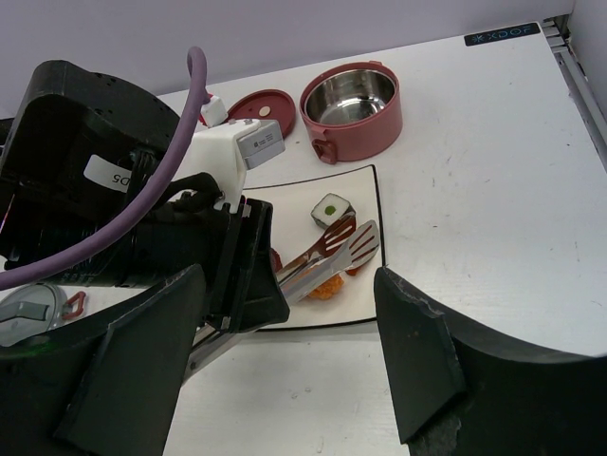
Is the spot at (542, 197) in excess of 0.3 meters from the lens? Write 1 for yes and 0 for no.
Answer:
1
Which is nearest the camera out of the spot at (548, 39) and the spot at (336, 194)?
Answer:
spot at (336, 194)
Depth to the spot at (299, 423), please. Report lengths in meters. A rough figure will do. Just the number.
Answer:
0.37
